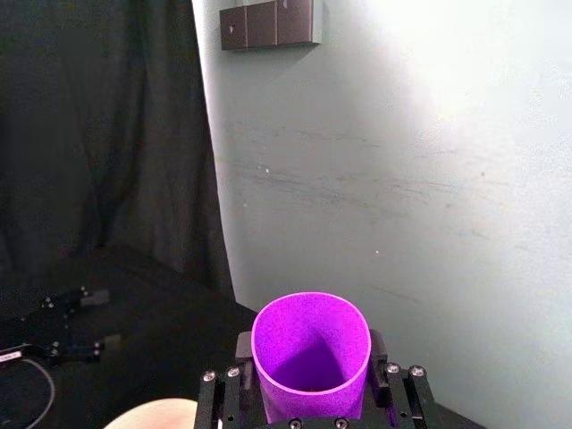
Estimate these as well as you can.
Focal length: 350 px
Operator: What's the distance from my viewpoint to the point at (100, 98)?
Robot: 0.804 metres
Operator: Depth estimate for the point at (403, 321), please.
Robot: 0.792 metres
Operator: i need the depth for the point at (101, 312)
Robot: 0.642 metres
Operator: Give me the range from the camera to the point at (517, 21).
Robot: 0.526 metres
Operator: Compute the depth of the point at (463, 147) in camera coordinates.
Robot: 0.620 metres
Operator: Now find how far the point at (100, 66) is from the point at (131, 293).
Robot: 0.512 metres
